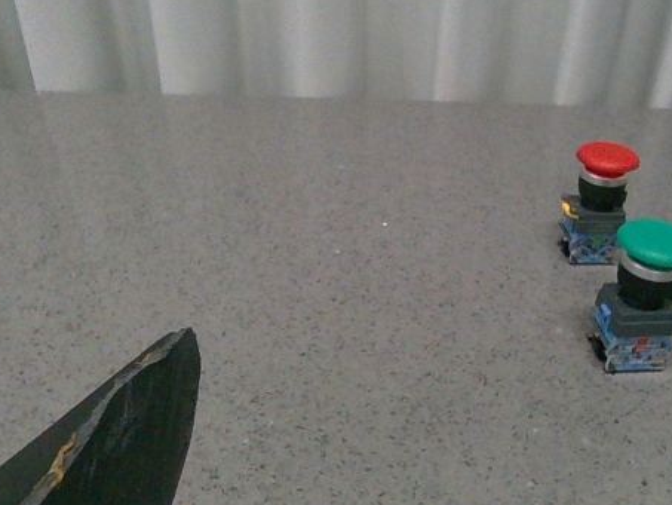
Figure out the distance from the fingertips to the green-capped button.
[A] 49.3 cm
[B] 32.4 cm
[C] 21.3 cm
[C] 21.3 cm
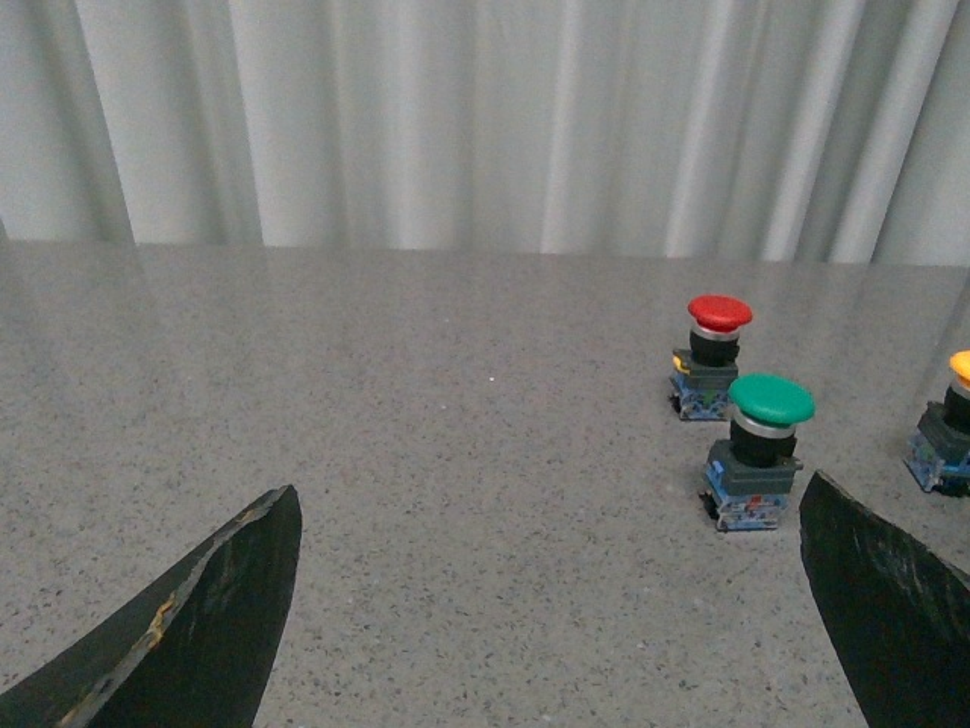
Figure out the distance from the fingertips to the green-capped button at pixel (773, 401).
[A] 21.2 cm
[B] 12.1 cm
[A] 21.2 cm
